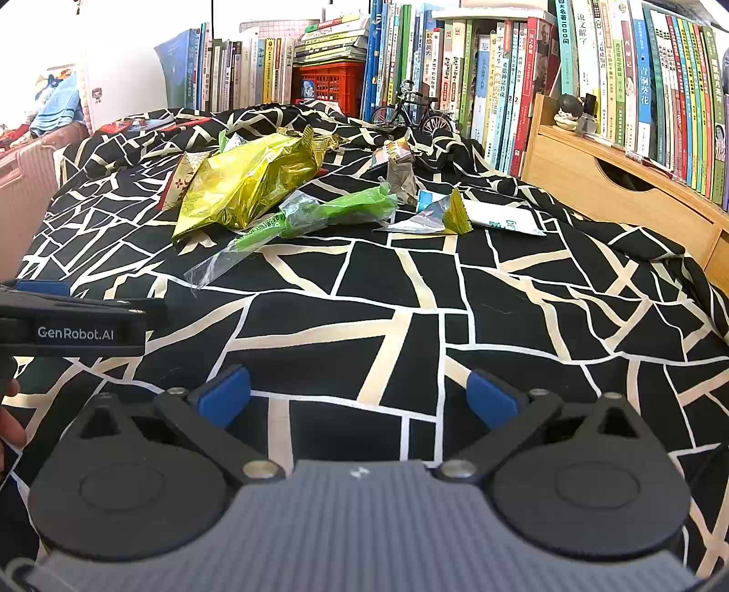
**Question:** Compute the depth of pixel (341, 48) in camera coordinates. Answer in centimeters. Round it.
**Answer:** roughly 53 cm

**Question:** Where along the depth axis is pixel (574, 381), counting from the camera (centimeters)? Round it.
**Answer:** roughly 15 cm

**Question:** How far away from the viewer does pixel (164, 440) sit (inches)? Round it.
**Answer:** roughly 3 in

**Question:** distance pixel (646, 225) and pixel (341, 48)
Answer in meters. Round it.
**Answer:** roughly 0.59 m

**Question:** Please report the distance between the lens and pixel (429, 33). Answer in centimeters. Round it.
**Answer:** roughly 43 cm

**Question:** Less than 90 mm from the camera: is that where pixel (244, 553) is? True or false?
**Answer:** true

